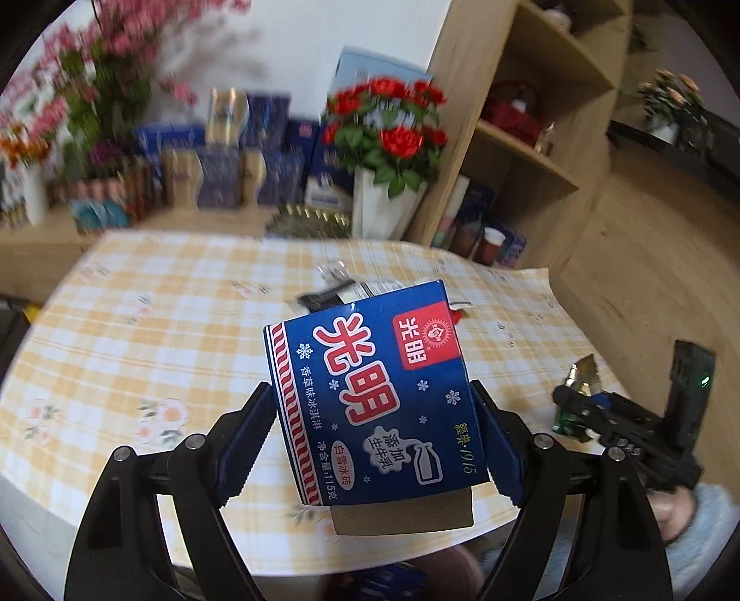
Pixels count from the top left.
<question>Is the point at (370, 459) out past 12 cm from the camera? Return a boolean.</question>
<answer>False</answer>
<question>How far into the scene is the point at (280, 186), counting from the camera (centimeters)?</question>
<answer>71.0 cm</answer>
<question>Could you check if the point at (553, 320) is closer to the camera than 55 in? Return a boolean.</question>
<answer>True</answer>
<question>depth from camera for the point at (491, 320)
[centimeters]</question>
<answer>53.7 cm</answer>
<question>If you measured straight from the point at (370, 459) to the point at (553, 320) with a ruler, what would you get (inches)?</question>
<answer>28.7 in</answer>
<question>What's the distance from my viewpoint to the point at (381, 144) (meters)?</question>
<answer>0.481 m</answer>
